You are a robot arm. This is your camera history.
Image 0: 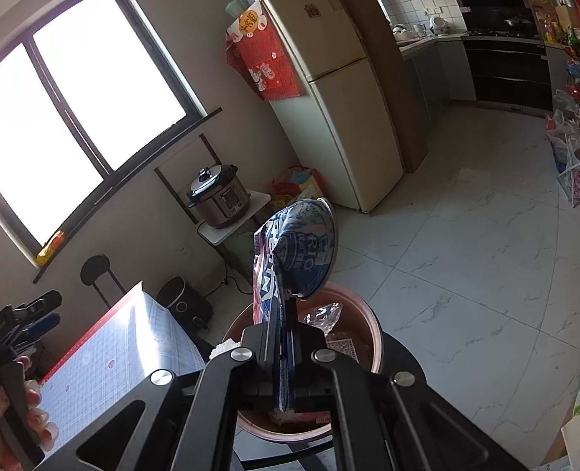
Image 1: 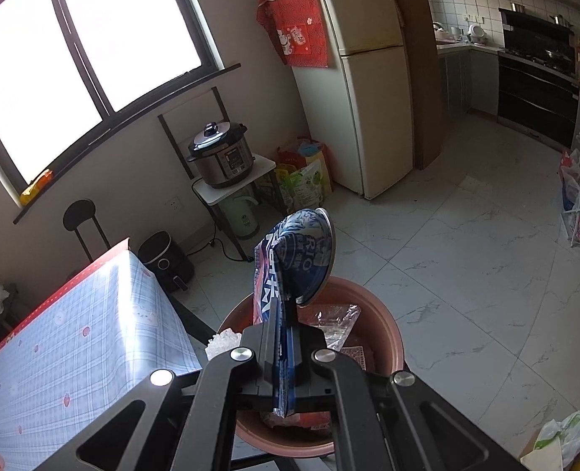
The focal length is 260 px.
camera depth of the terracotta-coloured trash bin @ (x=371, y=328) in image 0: 31.9 cm.
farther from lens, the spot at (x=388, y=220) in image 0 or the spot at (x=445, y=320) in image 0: The spot at (x=388, y=220) in image 0.
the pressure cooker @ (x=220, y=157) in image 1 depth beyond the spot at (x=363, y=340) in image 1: 72.6 cm.
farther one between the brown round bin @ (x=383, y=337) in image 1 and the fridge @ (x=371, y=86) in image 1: The fridge.
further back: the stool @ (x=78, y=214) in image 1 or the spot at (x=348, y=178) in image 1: The spot at (x=348, y=178) in image 1.
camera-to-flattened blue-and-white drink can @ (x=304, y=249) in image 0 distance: 11.7 cm.
